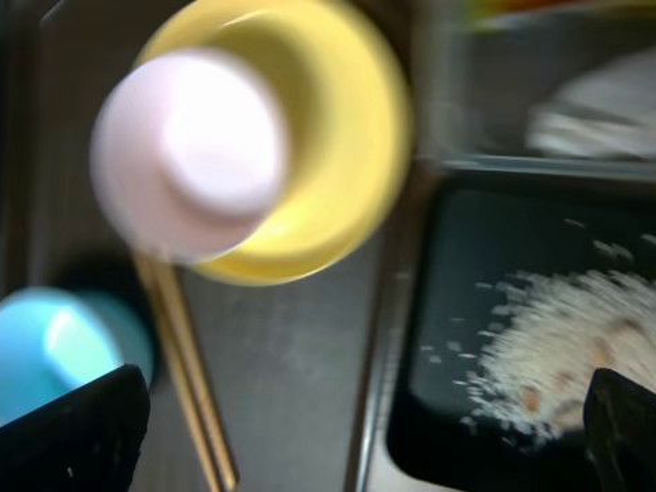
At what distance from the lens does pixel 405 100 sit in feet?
0.89

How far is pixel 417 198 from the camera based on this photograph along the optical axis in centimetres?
28.0

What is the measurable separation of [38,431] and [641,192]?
29.2 centimetres

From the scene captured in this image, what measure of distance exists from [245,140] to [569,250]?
0.22 m

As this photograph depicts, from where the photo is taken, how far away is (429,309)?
28.9 cm

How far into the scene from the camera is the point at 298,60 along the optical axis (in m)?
0.29

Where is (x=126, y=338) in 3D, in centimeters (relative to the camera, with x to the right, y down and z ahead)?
(-14.6, 6.7, 33.4)

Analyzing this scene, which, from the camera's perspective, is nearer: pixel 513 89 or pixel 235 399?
pixel 513 89

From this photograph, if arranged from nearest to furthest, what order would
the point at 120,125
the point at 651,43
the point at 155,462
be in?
the point at 651,43, the point at 120,125, the point at 155,462

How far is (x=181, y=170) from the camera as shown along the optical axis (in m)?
0.32

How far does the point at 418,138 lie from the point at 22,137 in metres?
0.30

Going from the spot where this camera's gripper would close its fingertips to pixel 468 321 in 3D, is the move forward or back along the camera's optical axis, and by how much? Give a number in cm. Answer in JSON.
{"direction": "forward", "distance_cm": 18.9}

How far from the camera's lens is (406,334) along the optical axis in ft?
0.97

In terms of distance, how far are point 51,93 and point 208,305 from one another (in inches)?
7.71

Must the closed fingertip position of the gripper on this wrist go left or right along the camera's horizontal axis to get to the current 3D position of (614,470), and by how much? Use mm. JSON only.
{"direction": "right", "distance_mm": 47}

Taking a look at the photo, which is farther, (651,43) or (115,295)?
(115,295)

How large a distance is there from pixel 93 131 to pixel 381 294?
241 millimetres

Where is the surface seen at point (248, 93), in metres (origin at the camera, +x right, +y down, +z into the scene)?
(-0.050, -0.097, 0.287)

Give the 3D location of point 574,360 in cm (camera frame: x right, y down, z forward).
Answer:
(15.5, 7.2, 26.7)

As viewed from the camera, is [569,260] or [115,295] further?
[115,295]

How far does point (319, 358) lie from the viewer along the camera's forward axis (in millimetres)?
314

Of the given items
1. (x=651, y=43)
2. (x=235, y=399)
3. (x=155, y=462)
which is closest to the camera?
(x=651, y=43)

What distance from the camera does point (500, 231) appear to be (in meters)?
0.27

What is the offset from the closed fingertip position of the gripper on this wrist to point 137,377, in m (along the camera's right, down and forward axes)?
(-0.048, -0.006, 0.004)

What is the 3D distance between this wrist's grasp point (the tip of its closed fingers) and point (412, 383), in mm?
219

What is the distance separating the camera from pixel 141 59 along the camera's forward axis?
31.8cm

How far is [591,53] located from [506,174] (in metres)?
0.08
